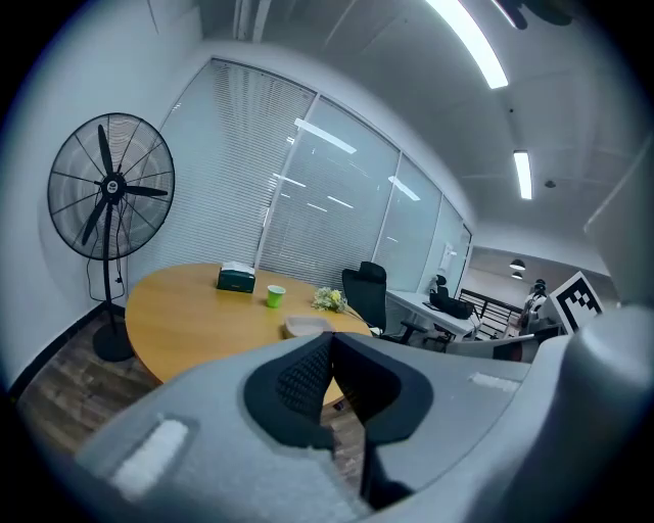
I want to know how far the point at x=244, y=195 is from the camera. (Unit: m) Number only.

0.98

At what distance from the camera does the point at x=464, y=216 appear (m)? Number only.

2.60

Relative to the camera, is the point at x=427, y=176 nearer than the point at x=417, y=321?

yep

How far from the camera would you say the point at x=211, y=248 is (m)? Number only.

0.95

